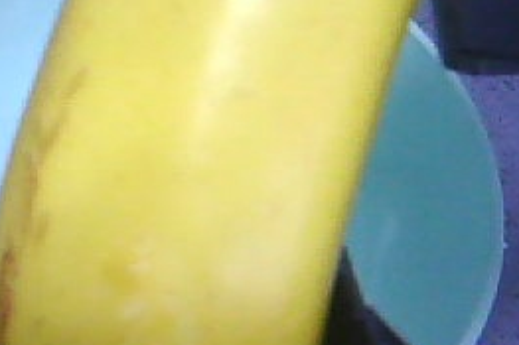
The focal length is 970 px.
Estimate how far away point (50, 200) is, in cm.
9.9
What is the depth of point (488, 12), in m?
0.129
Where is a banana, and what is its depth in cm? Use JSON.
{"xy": [180, 186], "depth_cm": 9.6}
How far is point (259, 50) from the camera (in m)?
0.098
